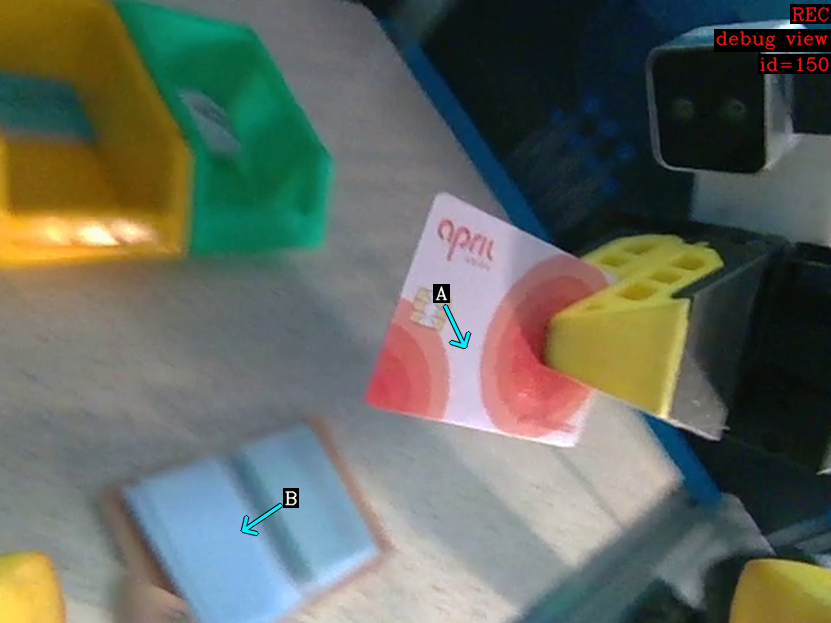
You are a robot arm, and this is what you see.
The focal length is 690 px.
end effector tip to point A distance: 9 centimetres
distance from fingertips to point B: 31 centimetres
